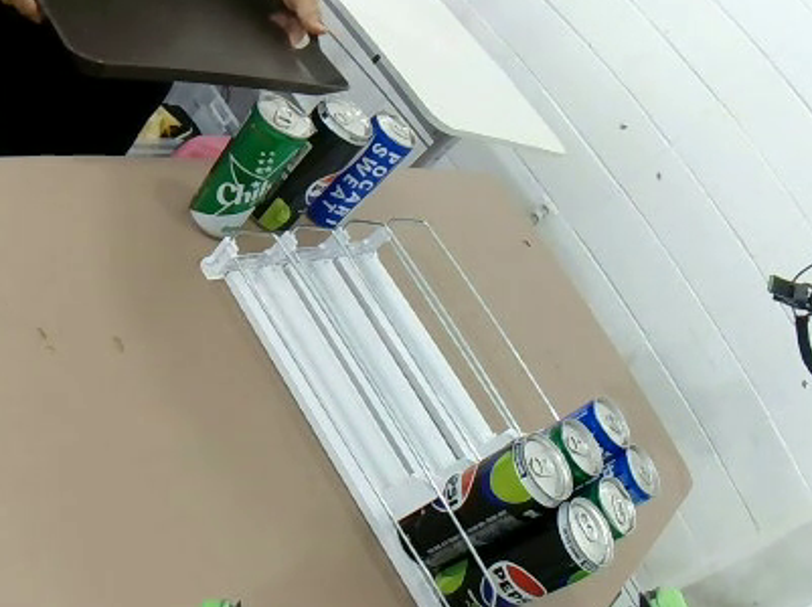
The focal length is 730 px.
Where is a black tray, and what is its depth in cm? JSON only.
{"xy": [140, 11], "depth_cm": 67.8}
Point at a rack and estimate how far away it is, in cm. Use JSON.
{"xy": [397, 395], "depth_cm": 67.1}
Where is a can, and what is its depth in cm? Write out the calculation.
Position in the image: (272, 142)
Opposite edges: (225, 150), (274, 183)
Apparent size = sqrt((274 - 225)^2 + (183 - 150)^2) = 59 px
Physical size ≈ 4.9 cm
Distance = focal length * physical size / apparent size = 730 * 4.9 / 59 = 60.6 cm
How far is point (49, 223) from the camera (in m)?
0.534
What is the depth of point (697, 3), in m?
1.554
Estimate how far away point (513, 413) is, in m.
0.797
